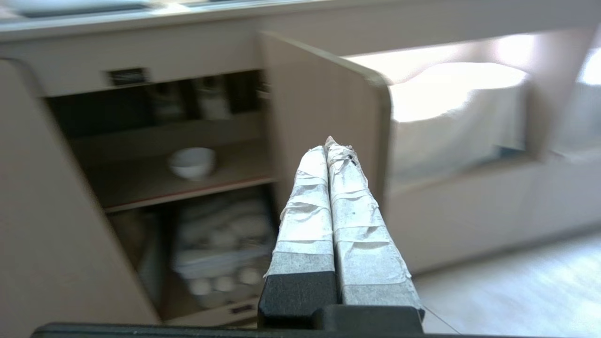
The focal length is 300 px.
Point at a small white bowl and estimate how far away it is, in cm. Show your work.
Position in the image: (182, 163)
Edges: (168, 164), (214, 164)
Size in pixels = 214 − 168 = 46 px
Real size ≈ 12.0 cm
Depth = focal length × real size ÷ size in pixels = 300 × 12.0 ÷ 46 = 78.3 cm
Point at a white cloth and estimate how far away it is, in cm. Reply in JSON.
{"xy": [458, 104], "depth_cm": 84.3}
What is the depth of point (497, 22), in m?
0.651
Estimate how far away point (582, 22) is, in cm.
70.4
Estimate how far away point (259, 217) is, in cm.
101.2
